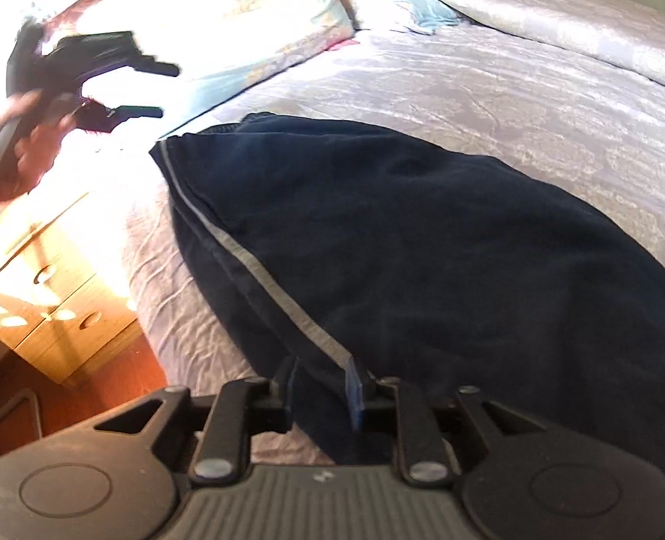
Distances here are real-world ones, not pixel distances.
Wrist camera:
point-to-point distance the spot at [166, 244]–the spot at [234, 103] ... 38.1 cm
dark navy pants pixel ... [425, 238]
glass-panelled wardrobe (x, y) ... not in frame
farther one between the spot at [245, 196] and the spot at [518, 142] ... the spot at [518, 142]
